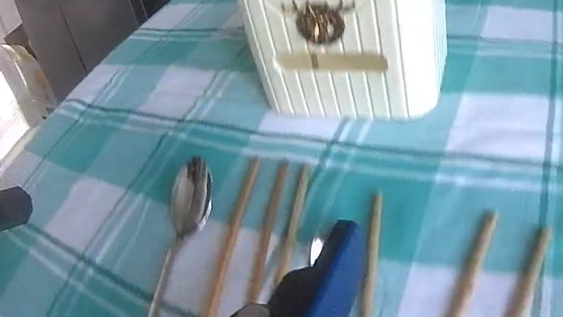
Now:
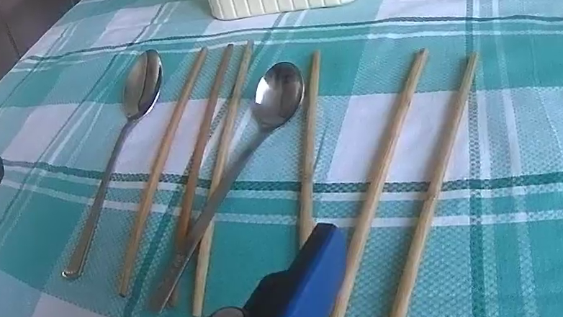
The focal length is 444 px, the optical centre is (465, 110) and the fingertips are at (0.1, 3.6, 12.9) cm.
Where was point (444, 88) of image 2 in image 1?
[510, 270]
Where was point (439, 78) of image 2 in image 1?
[506, 256]
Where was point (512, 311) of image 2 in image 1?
out of view
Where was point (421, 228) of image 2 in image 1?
out of view
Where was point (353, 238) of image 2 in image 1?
out of view
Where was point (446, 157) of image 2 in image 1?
out of view
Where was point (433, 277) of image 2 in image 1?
out of view
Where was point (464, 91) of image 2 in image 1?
[530, 278]
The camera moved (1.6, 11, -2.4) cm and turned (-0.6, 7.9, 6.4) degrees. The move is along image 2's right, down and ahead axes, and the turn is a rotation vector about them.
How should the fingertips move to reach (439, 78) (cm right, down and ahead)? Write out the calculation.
In image 1: (506, 256)
Lens distortion: small
With the camera's turn undone = (506, 256) rotated by (0.6, -7.9, -6.4) degrees = (460, 248)
Parallax in y = 248 − 78 = 170 px
Pixels from centre = 248 − 110 = 138 px
Depth = (focal length × move down − pixels from centre × move ahead) ÷ parallax = (444 × 11 − 138 × (-2.4)) ÷ 170 = (4884 − (-331.2)) ÷ 170 = 5215.2 ÷ 170 = 30.7 cm
Right of the camera = (x − centre x) × depth ÷ focal length = (439 − 465) × 30.7 ÷ 444 = -1.8 cm
Down from the camera = (y − centre y) × depth ÷ focal length = (78 − 110) × 30.7 ÷ 444 = -2.2 cm
From the fingertips = (right, down, depth) − fingertips = (-1.8, -2.2, 30.7) − (0.1, 3.6, 12.9) = (-1.9, -5.8, 17.8) cm
Would closing now pinch that exact spot? no
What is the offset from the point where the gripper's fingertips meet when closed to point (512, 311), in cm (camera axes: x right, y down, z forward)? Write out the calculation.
In image 1: out of view, so can't triangulate
Depth by eye ≈ 17.3 cm
Right of the camera ≈ 2.0 cm
Down from the camera ≈ 8.5 cm
From the fingertips = (right, down, depth) − fingertips = (2.0, 8.5, 17.3) − (0.1, 3.6, 12.9) = (1.9, 4.9, 4.4) cm
Would closing now pinch that exact spot? no
